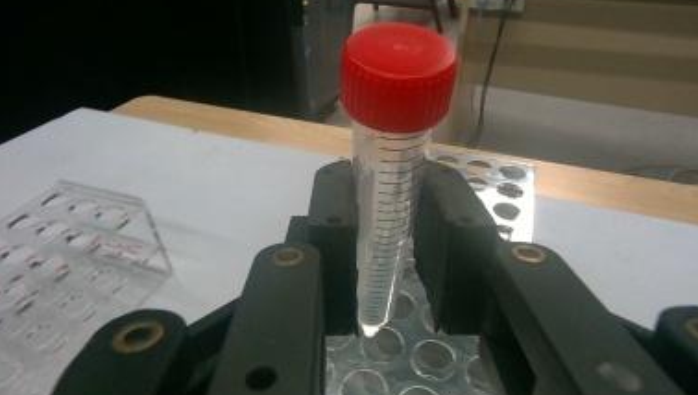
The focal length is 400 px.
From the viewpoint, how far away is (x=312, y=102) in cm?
177.4

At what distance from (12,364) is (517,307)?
270mm

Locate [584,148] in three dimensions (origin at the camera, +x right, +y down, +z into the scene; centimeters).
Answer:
(107.0, -22.2, 179.6)

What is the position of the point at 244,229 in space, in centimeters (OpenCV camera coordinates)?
(-9.2, 2.9, 35.8)

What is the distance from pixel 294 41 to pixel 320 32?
263 mm

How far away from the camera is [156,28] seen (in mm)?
1297

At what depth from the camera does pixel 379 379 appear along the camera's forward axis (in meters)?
0.168

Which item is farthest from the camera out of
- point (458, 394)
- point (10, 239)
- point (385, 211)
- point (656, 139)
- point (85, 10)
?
point (656, 139)

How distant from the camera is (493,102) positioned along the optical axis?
2.194 metres

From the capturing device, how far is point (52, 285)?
0.225 metres

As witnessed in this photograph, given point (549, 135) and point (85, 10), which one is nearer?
point (85, 10)

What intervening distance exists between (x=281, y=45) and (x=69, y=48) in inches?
25.68

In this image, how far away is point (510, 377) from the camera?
0.069m

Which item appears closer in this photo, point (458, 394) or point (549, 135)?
point (458, 394)

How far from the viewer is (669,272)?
0.307 metres

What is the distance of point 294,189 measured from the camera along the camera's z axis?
1.328 ft

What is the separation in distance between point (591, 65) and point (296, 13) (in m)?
1.021
